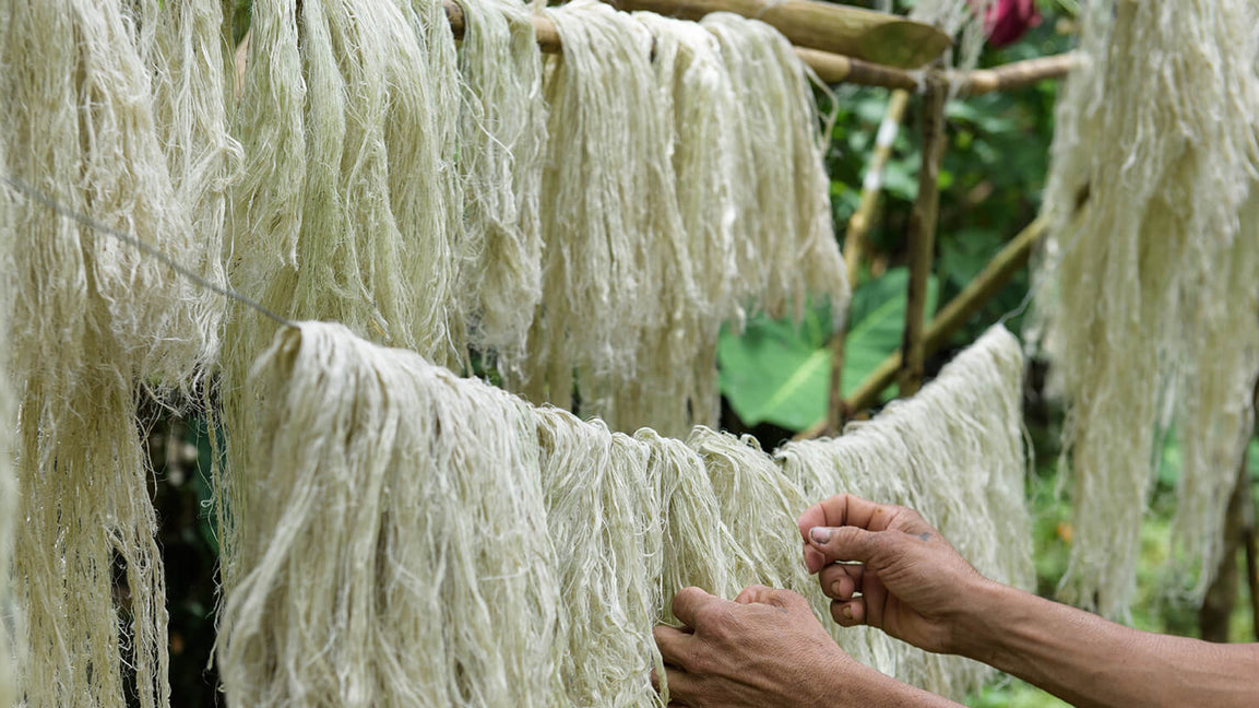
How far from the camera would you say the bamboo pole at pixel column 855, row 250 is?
about 1910 mm
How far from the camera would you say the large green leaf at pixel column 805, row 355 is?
about 2298 mm
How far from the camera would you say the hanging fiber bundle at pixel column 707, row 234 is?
about 1347 mm
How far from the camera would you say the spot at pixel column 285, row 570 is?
about 957 mm
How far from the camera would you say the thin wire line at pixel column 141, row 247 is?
about 974 mm
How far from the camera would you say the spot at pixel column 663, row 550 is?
about 1141 mm
